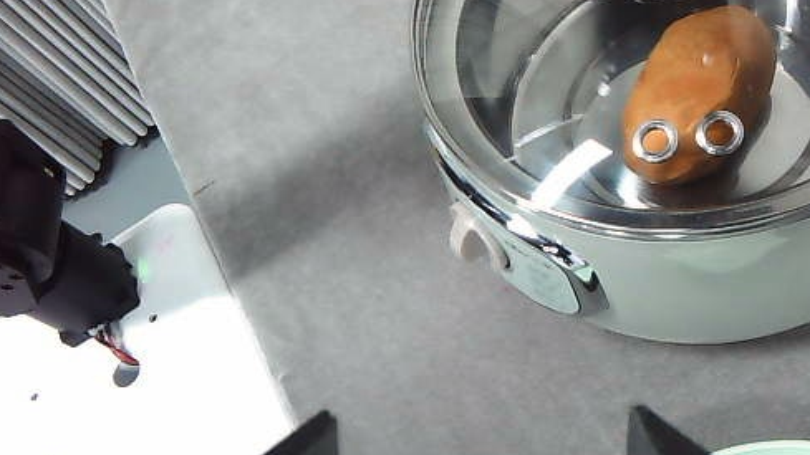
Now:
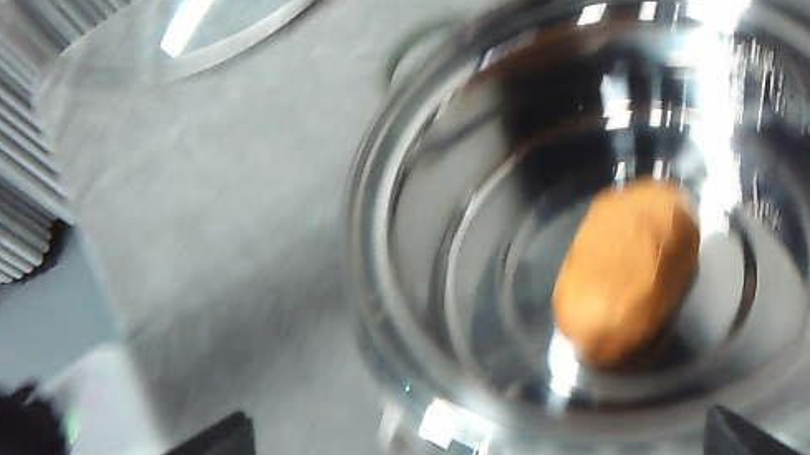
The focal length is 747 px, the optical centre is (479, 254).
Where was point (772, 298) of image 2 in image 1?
out of view
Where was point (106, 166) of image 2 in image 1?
[169, 37]
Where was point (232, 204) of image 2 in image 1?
[293, 69]
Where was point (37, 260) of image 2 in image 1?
[89, 178]
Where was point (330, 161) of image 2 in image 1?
[390, 26]
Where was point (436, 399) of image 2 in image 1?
[512, 189]
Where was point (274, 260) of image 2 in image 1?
[335, 119]
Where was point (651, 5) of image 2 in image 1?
out of view
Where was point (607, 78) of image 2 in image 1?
out of view
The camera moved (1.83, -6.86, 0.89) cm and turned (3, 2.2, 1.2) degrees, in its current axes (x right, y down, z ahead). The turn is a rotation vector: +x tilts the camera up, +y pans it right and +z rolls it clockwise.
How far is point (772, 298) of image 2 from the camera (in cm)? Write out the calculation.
Match in image 1: out of view, so can't triangulate
Depth by eye ~ 37.4 cm
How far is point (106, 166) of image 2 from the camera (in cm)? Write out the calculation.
Match in image 1: (169, 37)
Lens distortion: small
With the camera's turn undone = (169, 37) rotated by (-3, -2.2, -1.2) degrees = (135, 82)
Parallax in y = 82 - 166 = -84 px
Pixels from centre = 82 - 254 = -172 px
Depth = (focal length * move down - pixels from centre * move ahead) / parallax = (747 * (-6.86) - (-172) * 0.89) / (-84) = (-5124.42 - (-153.08)) / (-84) = -4971.34 / (-84) = 59.2 cm
